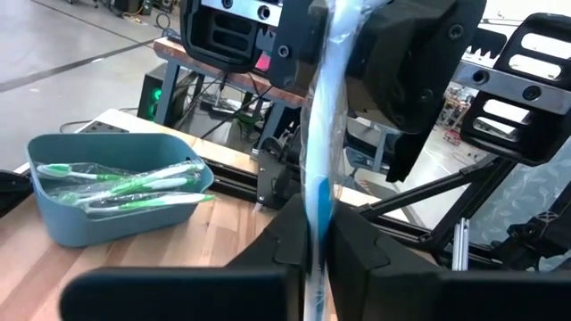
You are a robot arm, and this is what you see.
The estimated depth of the blue-grey bin seen at <117, 191> from the camera is 38 centimetres.
Of the two, the spot at pixel <115, 104> and the spot at pixel <296, 27>, the farther is the spot at pixel <115, 104>.
The estimated depth of the spot at pixel <136, 16> from the camera is 503 centimetres.
